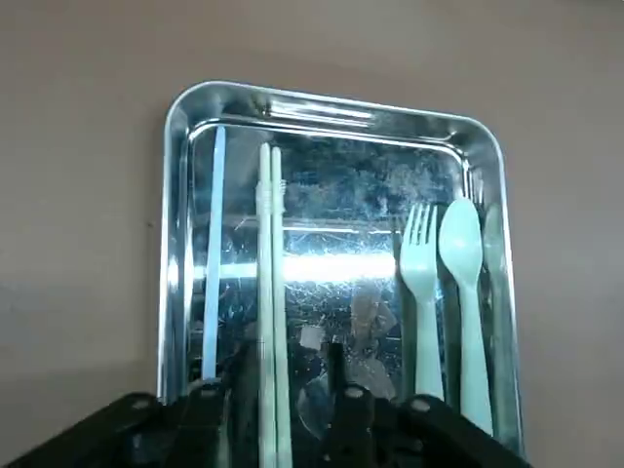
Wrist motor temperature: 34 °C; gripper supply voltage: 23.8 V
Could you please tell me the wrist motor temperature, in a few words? 34 °C
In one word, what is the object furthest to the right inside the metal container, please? Spoon
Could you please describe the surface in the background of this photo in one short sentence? It is a plain, smooth, brownish-beige surface.
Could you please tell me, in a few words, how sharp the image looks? Slightly soft and grainy.
Now determine: pixel <553, 70> or pixel <327, 271>, which is farther from the camera? Farther: pixel <553, 70>
